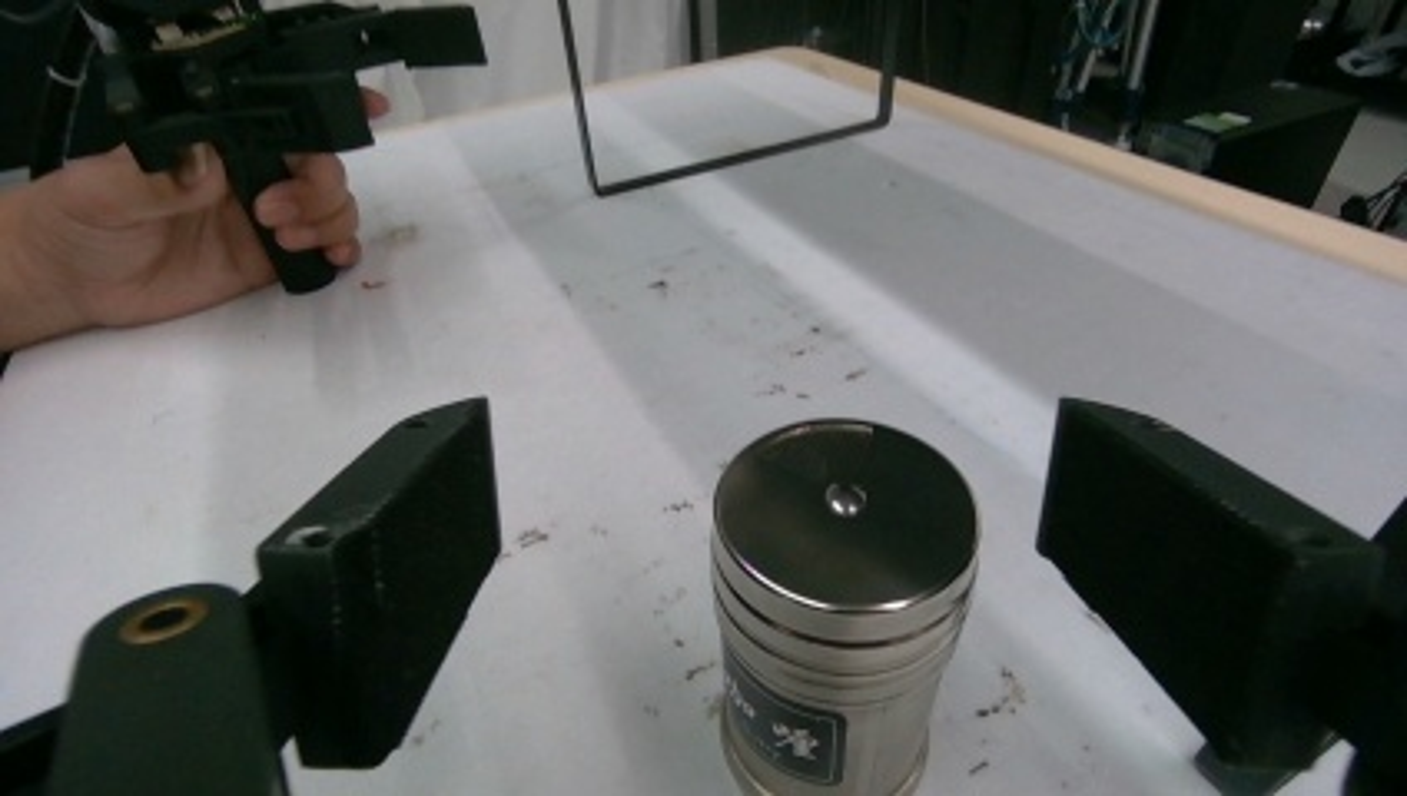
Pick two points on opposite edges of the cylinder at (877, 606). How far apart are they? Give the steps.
Real size ~ 3.7 cm
Edges: (715, 606), (967, 606)
Size in the image = 967 - 715 = 252 px
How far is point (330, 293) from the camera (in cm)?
33.6
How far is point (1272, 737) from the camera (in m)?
0.07
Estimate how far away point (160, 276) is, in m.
0.31
